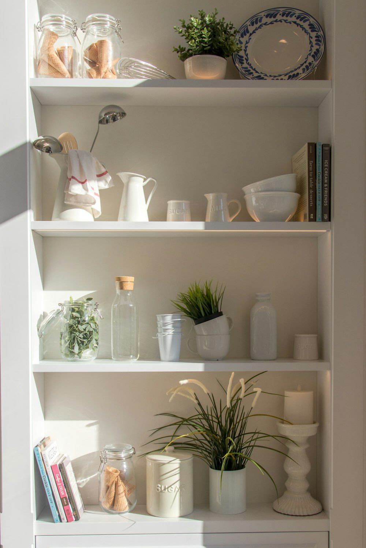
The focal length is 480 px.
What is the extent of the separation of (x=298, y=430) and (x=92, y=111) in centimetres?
122

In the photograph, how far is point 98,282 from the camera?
5.23ft

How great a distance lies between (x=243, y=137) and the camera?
162cm

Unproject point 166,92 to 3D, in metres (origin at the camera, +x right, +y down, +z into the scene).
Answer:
(-0.05, -0.55, 1.48)

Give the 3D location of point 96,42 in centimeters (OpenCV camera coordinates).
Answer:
(-26, -70, 146)

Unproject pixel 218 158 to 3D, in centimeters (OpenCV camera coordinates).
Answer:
(12, -39, 162)

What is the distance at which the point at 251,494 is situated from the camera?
5.17 ft

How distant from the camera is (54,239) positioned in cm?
159

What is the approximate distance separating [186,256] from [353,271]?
0.52 metres

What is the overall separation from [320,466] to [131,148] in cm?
120

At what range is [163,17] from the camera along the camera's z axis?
1.60 metres

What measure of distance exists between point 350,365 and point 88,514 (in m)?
0.91

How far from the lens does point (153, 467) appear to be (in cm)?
144

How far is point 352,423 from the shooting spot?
142 centimetres

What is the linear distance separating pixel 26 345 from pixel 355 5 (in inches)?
54.8

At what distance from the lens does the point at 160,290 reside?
1598 millimetres

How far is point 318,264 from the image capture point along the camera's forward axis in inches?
63.1

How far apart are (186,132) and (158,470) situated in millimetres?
1077
